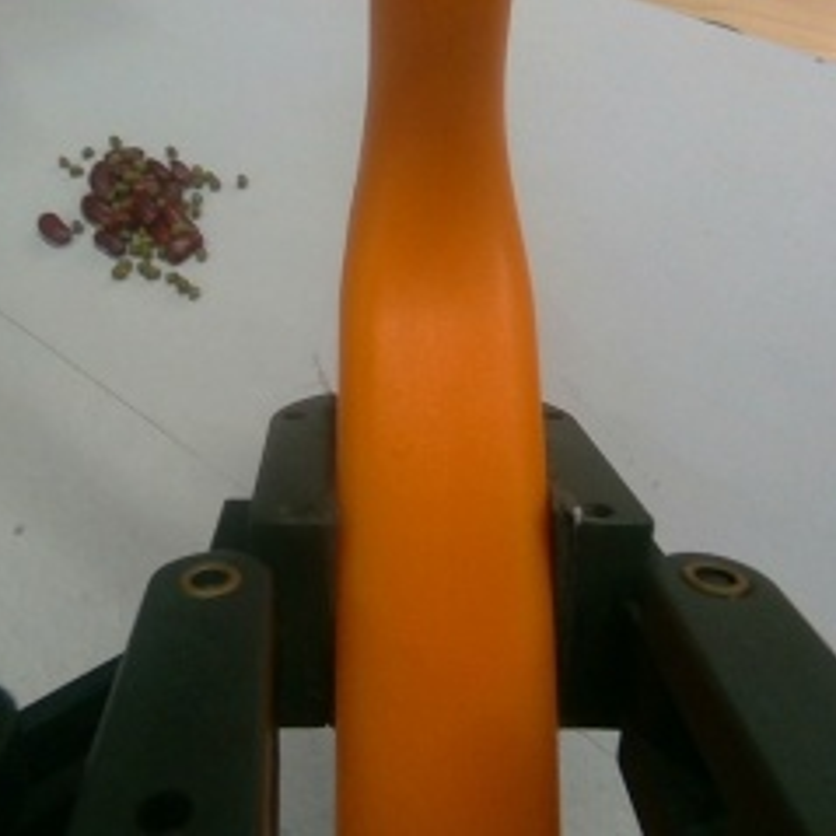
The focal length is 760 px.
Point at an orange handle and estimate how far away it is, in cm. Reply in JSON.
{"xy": [445, 690], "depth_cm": 7.4}
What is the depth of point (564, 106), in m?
0.308
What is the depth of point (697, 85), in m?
0.312
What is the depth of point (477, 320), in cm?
8.9
